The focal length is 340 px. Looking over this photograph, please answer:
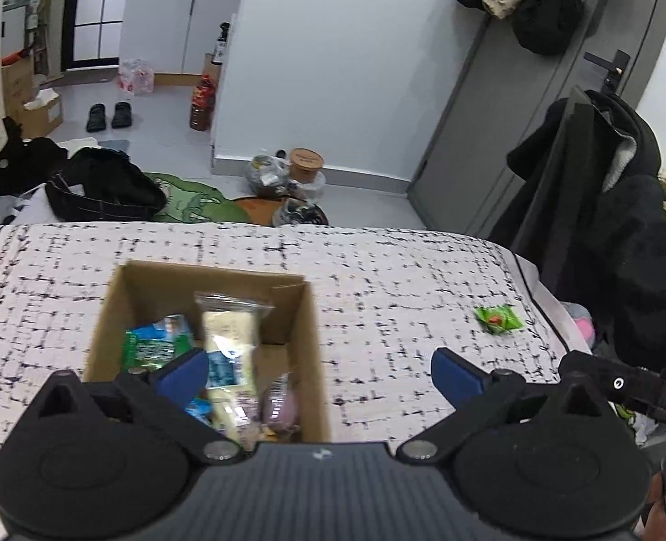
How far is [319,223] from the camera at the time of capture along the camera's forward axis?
3.587 feet

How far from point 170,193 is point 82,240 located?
90.1cm

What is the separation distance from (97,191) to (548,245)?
1.067m

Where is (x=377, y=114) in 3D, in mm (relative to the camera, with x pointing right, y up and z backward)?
(190, 648, -1303)

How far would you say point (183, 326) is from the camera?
0.876 feet

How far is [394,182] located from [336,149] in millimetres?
347

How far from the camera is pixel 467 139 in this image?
1231 mm

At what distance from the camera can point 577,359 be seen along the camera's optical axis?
0.463 feet

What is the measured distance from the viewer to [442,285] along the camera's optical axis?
441mm

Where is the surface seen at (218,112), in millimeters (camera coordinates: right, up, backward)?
(-443, 615, -1166)

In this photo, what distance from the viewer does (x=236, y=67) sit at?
1.044m

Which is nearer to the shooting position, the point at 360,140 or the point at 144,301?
the point at 144,301

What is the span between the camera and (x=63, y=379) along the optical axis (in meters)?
0.068

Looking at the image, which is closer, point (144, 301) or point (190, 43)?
point (144, 301)

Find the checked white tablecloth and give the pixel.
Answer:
[393,275]

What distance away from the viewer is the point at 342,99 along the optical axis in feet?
4.023

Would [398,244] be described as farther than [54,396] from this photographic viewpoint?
Yes

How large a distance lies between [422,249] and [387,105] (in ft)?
3.391
